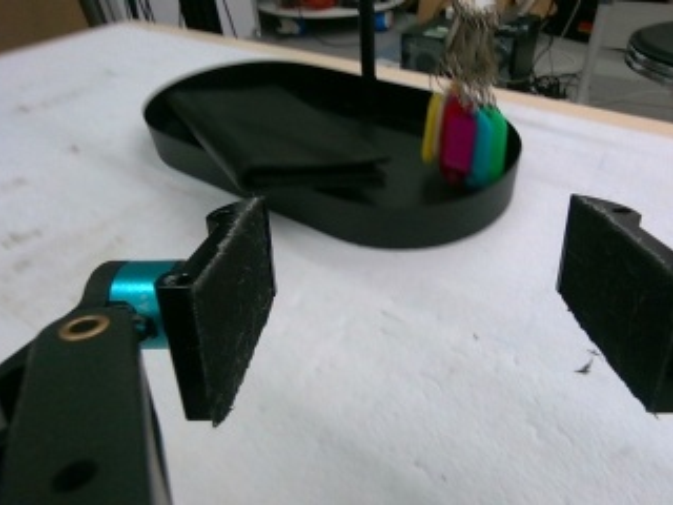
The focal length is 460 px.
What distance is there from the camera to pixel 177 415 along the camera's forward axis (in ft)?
0.634

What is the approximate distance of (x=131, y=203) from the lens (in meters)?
0.318

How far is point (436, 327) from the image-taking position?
0.702 ft

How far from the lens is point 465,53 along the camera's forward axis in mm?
247

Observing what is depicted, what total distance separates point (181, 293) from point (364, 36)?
0.320 meters

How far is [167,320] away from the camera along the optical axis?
77 millimetres

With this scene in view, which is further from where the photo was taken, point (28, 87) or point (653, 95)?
point (653, 95)

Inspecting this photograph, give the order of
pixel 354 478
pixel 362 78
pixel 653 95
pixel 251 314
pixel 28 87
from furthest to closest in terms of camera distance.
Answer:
pixel 653 95
pixel 28 87
pixel 362 78
pixel 354 478
pixel 251 314

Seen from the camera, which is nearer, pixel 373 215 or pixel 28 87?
pixel 373 215

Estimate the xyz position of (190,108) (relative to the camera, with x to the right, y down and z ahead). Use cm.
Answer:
(-10.3, -10.3, 33.6)

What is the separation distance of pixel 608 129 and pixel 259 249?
0.352m

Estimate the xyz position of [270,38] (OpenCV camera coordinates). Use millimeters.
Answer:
(-392, -1286, 2793)

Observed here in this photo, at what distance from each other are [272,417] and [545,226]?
0.617 feet

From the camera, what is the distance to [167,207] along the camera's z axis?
1.019 ft

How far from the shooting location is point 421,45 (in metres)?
1.537

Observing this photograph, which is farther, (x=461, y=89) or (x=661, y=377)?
(x=461, y=89)

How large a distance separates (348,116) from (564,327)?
259 mm

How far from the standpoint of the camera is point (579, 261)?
0.327 ft

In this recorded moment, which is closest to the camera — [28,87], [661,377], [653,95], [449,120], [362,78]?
[661,377]

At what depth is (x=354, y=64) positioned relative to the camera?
1.705ft

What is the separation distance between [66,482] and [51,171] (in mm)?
371

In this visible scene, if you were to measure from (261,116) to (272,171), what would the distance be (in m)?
0.095

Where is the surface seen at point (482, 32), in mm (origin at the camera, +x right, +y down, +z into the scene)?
(80, -120, 241)
